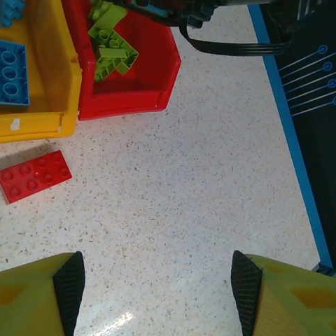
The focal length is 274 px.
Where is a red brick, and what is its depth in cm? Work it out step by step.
Pixel: (33, 177)
Endpoints: (2, 188), (65, 161)
Size in the image = sqrt((65 - 2)^2 + (188 - 161)^2) = 69 px
Real size: about 6.3 cm
Distance = focal length * real size / size in the image = 274 * 6.3 / 69 = 25.0 cm
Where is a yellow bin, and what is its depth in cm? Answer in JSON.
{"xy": [1, 129], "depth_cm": 23.5}
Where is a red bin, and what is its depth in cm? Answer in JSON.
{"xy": [127, 105], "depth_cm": 31.6}
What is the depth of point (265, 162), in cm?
52.1
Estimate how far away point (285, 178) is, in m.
0.55
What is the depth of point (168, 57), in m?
0.32
